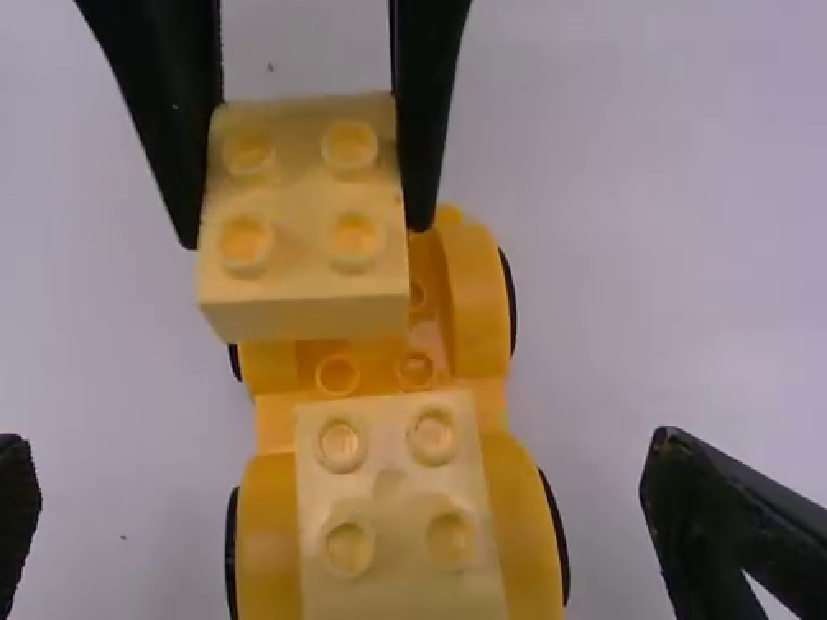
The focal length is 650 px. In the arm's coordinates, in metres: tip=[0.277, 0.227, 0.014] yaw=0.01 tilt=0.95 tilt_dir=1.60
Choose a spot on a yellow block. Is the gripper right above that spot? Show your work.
Yellow block: at (303, 216)
Going straight down, the gripper lands at: (338, 476)
Gap right in the image ≈ -0.005 m
Gap up in the image ≈ 0.036 m
Image right, in the arm's axes = (cos(yaw), sin(yaw)) = (cos(0.01), sin(0.01)) = (1.000, 0.010)
Image up, in the arm's axes = (-sin(yaw), cos(yaw)) = (-0.010, 1.000)
Move = gap right · image right + gap up · image up = -0.005 · (1.000, 0.010) + 0.036 · (-0.010, 1.000) = (-0.005, 0.036) m
Target = tip + move = (0.277, 0.227) + (-0.005, 0.036) = (0.272, 0.263) m
Length of the move = √((-0.005)² + 0.036²) = 0.036 m
Lined up (within 0.02 m)? 0.036 ≥ 0.02, so no
